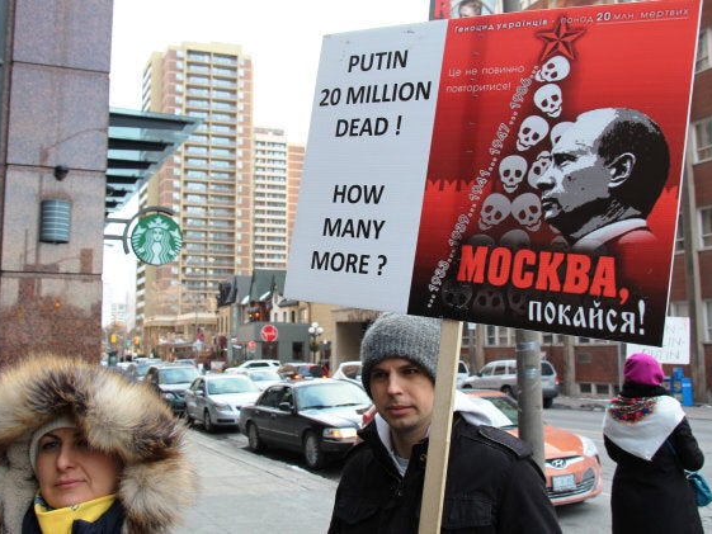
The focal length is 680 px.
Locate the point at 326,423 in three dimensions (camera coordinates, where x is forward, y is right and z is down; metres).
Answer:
(12.16, -0.52, 2.78)

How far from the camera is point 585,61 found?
2.32 meters

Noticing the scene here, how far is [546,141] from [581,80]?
0.23 m

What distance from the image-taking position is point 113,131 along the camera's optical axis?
11.6 metres

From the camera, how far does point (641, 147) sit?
221 cm

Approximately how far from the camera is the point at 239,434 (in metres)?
18.4

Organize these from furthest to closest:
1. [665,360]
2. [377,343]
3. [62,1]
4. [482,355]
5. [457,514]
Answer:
1. [482,355]
2. [665,360]
3. [62,1]
4. [377,343]
5. [457,514]

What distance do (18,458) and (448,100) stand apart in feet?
6.80

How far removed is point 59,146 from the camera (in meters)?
7.76

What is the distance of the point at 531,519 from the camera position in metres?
1.94

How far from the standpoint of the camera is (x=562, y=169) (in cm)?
232

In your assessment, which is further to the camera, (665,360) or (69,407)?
(665,360)

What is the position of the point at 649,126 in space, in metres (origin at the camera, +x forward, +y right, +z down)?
(2.20, 0.94, -0.45)

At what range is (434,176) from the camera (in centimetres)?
256

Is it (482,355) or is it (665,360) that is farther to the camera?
(482,355)

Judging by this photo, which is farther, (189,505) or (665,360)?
(665,360)

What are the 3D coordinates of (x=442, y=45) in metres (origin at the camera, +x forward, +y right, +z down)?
(2.66, 0.34, -0.86)

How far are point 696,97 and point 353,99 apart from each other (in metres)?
28.5

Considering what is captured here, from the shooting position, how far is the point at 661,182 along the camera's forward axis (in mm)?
2174

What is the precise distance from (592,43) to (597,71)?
103 millimetres

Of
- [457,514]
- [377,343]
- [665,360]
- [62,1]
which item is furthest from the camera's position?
[665,360]

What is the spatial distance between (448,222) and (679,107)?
83cm

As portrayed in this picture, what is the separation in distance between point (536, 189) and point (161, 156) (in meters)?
12.6
